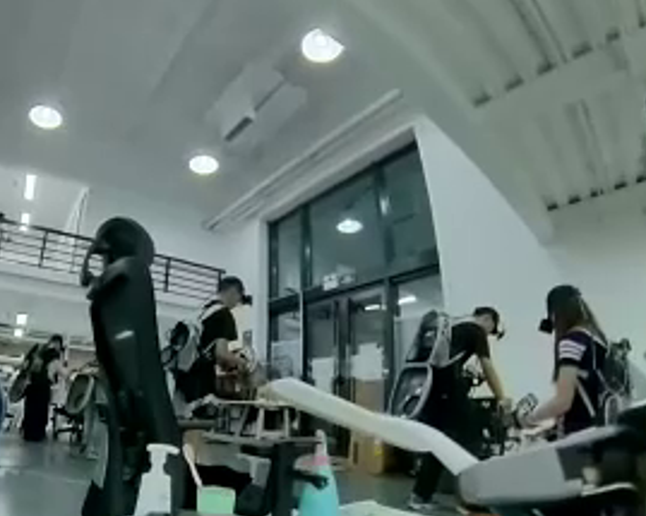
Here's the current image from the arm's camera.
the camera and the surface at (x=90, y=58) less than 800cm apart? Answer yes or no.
Yes.
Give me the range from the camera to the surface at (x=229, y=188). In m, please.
6.769
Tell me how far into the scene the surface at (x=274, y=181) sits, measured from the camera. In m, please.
6.270
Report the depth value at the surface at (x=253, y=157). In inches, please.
243.1
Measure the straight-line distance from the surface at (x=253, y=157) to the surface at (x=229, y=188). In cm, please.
91.4
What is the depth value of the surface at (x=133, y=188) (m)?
6.138
